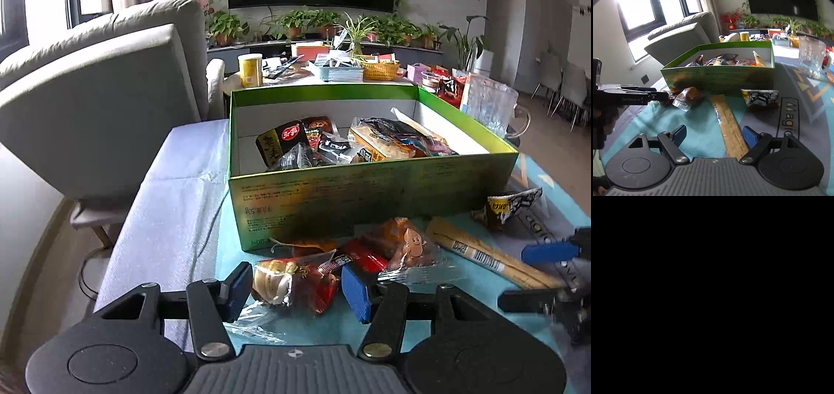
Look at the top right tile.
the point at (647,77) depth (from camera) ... 1.094 m
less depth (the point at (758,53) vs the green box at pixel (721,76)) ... the green box at pixel (721,76)
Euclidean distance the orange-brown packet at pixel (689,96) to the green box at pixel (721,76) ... 0.070 m
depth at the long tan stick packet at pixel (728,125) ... 0.167 m
